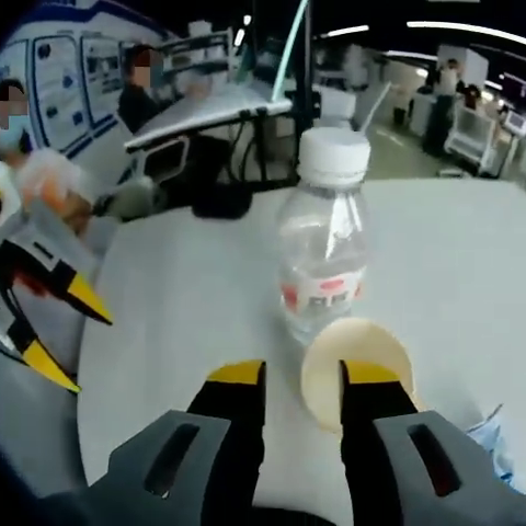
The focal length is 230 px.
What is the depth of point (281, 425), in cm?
15.4
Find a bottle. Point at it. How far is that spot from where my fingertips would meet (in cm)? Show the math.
Where the fingertips would meet: at (313, 352), depth ≈ 12.8 cm
Bottle: at (321, 216), depth ≈ 11.0 cm
Forward = object depth - fingertip depth = 11.0 - 12.8 = -1.8 cm
Right of the fingertips ≈ 0.2 cm
Down from the fingertips ≈ -7.5 cm
Total distance = √(forward² + right² + down²) = √((-1.8)² + 0.2² + (-7.5)²) = 7.7 cm
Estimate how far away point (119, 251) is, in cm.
28.9
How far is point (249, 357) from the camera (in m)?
0.20
